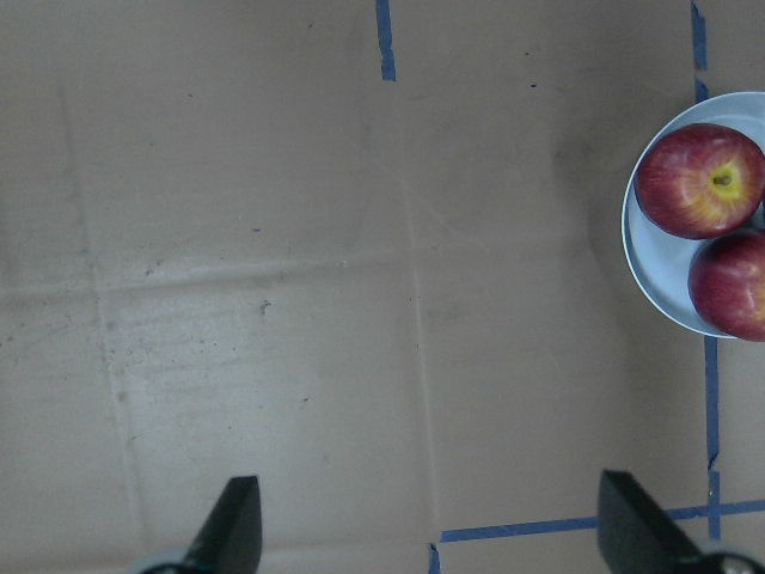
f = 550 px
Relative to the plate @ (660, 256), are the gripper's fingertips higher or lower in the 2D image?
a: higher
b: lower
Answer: b: lower
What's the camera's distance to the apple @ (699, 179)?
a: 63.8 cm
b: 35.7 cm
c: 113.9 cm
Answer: b: 35.7 cm
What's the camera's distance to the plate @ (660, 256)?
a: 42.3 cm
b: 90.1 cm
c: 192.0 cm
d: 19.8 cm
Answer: a: 42.3 cm
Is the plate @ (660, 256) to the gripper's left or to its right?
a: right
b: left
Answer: a: right
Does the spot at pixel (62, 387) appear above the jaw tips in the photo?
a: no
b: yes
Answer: b: yes
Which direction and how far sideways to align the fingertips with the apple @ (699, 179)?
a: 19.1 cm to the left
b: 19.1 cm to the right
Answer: b: 19.1 cm to the right
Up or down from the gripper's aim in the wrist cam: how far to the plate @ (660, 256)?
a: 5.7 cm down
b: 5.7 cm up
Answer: b: 5.7 cm up
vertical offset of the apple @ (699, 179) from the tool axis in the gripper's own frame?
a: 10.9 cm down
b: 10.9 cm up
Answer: b: 10.9 cm up
